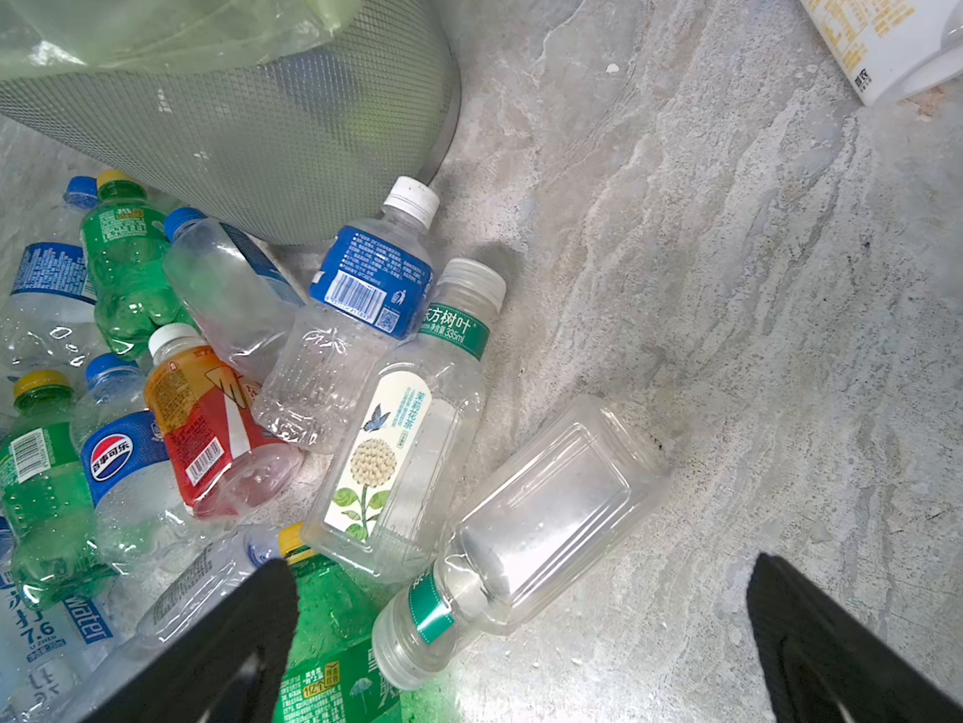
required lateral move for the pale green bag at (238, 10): left
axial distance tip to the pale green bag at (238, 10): 6.2 inches
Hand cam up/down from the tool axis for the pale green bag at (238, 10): up
